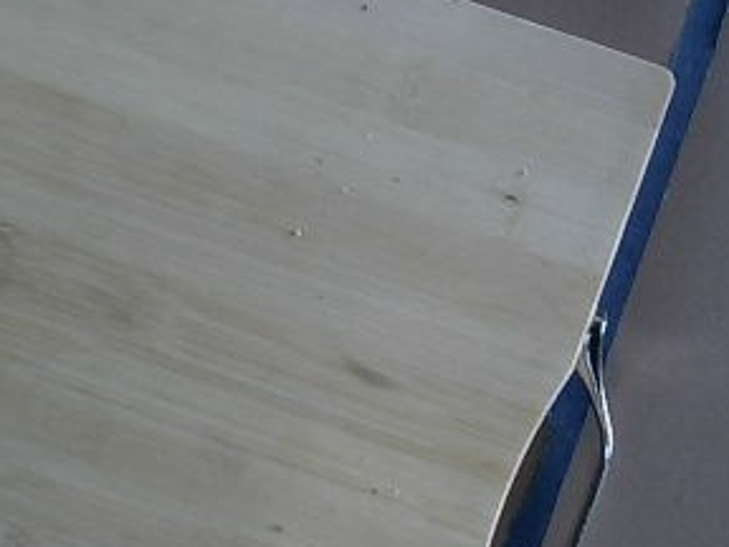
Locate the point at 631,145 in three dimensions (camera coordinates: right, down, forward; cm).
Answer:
(6.9, -3.3, 30.4)

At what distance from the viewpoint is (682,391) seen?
1.036 feet

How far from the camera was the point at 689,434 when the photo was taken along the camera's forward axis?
12.43 inches

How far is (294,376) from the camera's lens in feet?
1.01

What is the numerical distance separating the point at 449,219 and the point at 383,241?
18 millimetres

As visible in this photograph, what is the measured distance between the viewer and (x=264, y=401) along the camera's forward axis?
30.7 cm

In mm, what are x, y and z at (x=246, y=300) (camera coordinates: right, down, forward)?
(-31, 7, 307)

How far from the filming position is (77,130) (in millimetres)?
309

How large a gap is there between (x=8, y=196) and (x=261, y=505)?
0.346ft

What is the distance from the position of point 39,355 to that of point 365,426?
0.09 m

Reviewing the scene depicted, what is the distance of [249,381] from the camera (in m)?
0.31

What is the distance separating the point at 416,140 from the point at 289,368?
0.223 ft

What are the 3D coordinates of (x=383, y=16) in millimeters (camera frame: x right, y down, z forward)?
(5, -66, 307)

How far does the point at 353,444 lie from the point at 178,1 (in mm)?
125

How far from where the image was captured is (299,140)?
30.7 cm

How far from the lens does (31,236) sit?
309 millimetres

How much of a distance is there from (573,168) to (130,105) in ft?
0.38

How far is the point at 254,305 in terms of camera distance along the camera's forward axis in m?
0.31
